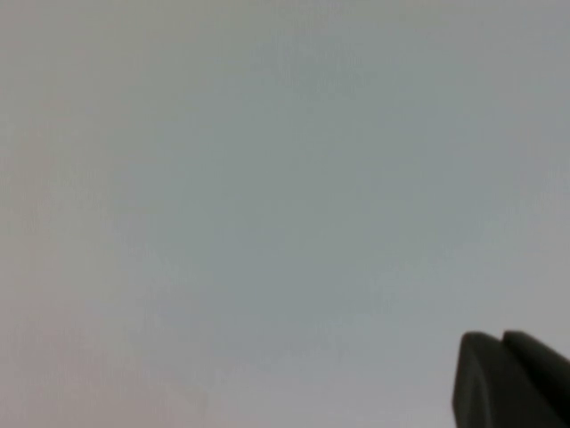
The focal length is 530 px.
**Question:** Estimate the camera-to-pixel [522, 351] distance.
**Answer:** Roughly 10.3 centimetres.

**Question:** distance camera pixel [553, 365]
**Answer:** Roughly 9.7 centimetres.

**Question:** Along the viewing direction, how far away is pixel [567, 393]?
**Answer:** Roughly 8.9 centimetres.

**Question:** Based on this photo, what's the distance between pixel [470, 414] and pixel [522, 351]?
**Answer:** Roughly 1.6 centimetres.

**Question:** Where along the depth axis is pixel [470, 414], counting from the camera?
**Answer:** Roughly 10.4 centimetres.

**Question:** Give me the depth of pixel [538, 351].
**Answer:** Roughly 10.3 centimetres.

